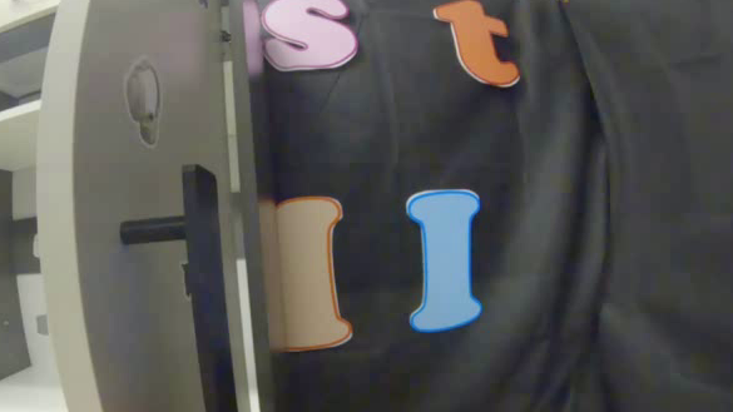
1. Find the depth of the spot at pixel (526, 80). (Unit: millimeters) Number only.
837
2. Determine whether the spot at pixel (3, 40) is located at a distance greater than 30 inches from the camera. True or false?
false
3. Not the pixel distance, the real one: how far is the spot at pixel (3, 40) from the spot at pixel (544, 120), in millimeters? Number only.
1022
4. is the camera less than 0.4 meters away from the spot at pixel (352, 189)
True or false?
false
